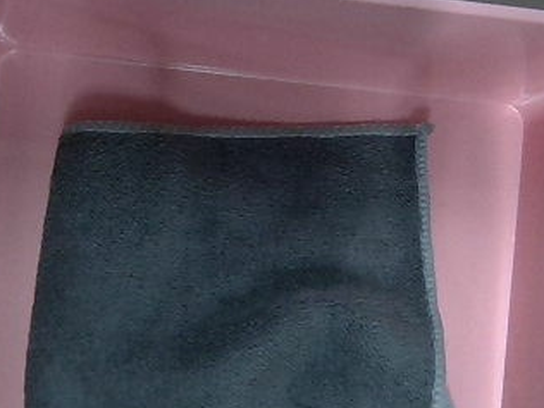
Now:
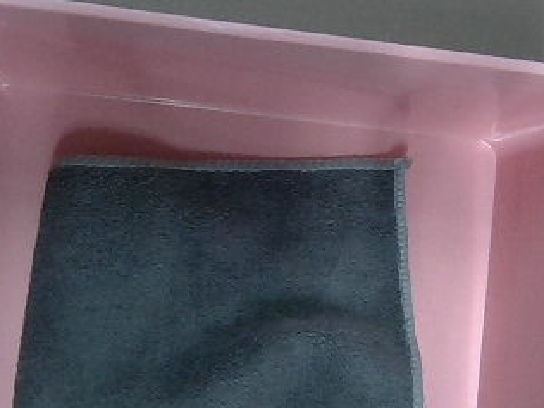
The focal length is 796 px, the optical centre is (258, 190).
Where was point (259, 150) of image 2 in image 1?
[275, 116]
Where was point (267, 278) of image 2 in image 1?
[284, 247]
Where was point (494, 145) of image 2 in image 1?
[522, 108]
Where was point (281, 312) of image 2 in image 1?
[298, 282]
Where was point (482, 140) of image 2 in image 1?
[509, 103]
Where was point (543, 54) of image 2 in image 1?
out of view
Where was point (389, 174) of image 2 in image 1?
[411, 140]
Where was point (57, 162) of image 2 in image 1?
[67, 128]
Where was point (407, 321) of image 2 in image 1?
[429, 292]
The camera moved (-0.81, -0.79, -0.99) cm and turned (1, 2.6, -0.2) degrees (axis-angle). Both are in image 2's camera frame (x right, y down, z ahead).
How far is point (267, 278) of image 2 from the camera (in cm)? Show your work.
Match in image 1: (284, 247)
Lens distortion: small
Corrected for the turn = (284, 247) rotated by (-1, -2.6, 0.2) degrees = (248, 261)
Disparity in x = 248 - 267 = -19 px
Pixels from centre = 248 - 258 = -10 px
Depth = (focal length * move right - pixels from centre * move ahead) / disparity = (796 * (-0.81) - (-10) * (-0.99)) / (-19) = (-644.76 - 9.9) / (-19) = -654.66 / (-19) = 34.5 cm
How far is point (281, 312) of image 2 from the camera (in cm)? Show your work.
Match in image 1: (298, 282)
Lens distortion: small
Corrected for the turn = (298, 282) rotated by (-1, -2.6, 0.2) degrees = (262, 296)
Disparity in x = 262 - 281 = -19 px
Pixels from centre = 262 - 258 = 4 px
Depth = (focal length * move right - pixels from centre * move ahead) / disparity = (796 * (-0.81) - 4 * (-0.99)) / (-19) = (-644.76 - (-3.96)) / (-19) = -640.8 / (-19) = 33.7 cm
